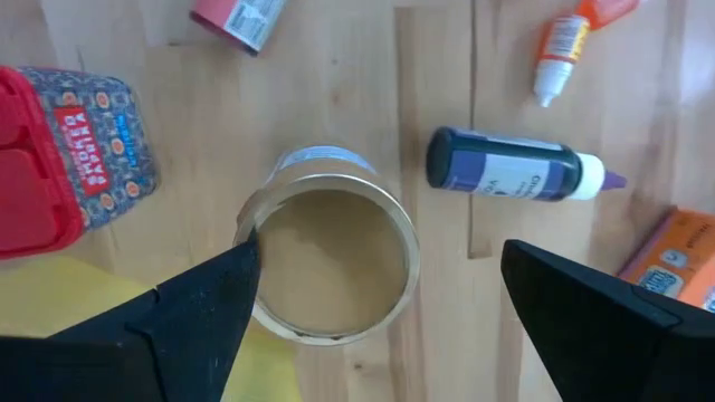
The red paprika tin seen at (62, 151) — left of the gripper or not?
Yep.
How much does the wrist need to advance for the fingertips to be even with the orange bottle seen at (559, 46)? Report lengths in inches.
About 4.5 inches.
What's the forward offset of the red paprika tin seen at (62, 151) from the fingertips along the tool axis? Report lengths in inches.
About 1.3 inches.
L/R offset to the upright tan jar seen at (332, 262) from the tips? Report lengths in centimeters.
1.8 centimeters left.
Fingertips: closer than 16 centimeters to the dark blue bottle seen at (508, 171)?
Yep.
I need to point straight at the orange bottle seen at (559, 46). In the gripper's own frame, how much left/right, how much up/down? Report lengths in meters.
0.099 meters right and 0.064 meters up.
